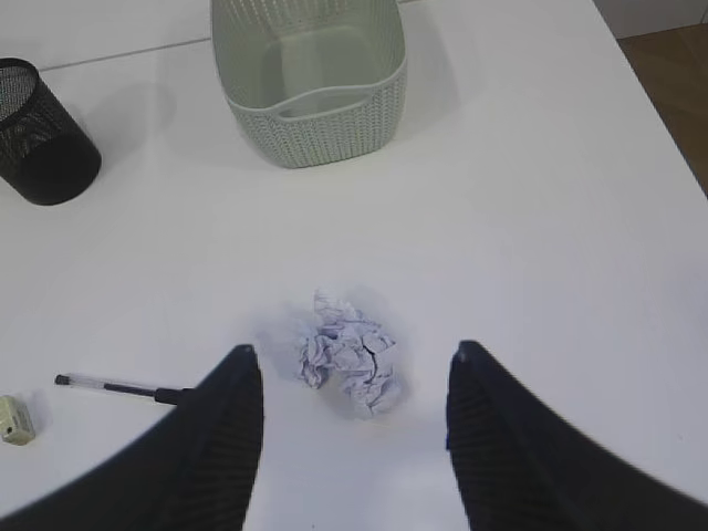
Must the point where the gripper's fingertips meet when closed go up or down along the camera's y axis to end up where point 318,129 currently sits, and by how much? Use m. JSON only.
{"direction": "up", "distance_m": 0.117}

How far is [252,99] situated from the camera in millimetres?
523

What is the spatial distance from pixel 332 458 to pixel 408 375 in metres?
0.076

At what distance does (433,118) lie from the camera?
0.502 metres

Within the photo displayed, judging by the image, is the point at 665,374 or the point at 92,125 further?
the point at 92,125

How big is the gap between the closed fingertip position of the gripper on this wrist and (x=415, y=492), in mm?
266

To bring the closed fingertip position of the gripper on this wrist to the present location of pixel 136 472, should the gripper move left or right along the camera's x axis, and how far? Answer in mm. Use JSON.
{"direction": "left", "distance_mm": 27}

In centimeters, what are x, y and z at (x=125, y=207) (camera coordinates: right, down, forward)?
(-20.8, -3.4, 49.4)

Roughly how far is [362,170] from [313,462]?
0.801 ft

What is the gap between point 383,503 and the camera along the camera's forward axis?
0.347 metres

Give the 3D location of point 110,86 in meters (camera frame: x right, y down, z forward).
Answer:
(-0.259, -0.167, 0.578)

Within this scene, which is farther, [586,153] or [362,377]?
[586,153]

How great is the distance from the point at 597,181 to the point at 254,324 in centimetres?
29.9

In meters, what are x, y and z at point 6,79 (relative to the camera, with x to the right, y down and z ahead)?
(-0.301, -0.142, 0.470)

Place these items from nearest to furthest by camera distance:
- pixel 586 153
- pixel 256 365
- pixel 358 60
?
pixel 256 365, pixel 586 153, pixel 358 60

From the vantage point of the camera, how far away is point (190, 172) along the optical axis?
50.6 centimetres

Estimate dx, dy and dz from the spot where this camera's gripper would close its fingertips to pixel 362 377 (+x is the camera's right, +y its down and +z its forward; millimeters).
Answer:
(5, 61, 233)

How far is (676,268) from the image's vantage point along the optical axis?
40.1 centimetres

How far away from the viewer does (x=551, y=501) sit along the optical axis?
0.211ft

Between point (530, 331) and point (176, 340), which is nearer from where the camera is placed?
point (530, 331)

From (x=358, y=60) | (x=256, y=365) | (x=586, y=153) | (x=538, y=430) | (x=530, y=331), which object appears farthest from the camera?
(x=358, y=60)

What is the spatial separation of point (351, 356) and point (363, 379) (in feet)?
0.055

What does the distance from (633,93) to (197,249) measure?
0.406 m

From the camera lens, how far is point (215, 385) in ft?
0.314

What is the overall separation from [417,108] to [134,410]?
0.350m

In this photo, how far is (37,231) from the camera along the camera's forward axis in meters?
0.492

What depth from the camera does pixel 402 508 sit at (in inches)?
13.58
